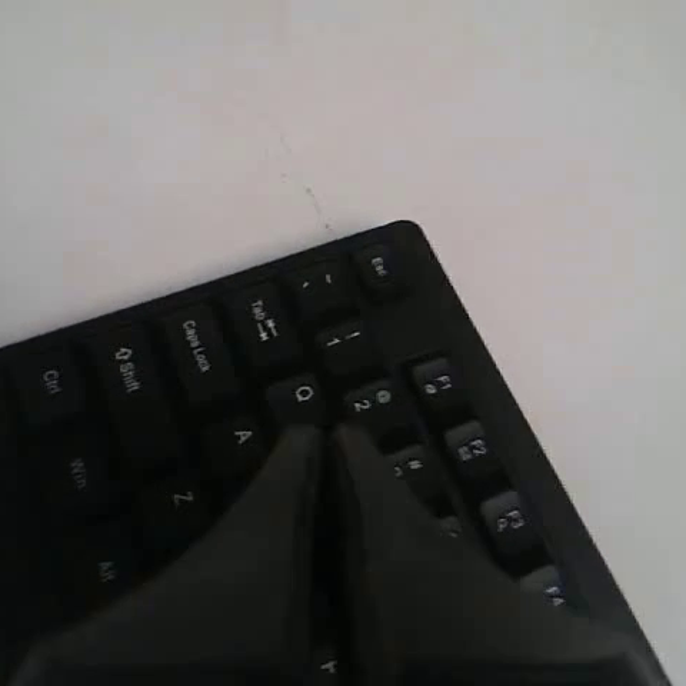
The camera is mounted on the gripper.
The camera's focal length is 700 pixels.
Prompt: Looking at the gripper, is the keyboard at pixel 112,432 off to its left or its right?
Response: Measured against the claw, the keyboard at pixel 112,432 lies left.

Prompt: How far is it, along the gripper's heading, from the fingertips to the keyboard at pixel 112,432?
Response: The approach depth from the fingertips to the keyboard at pixel 112,432 is about 6 centimeters.

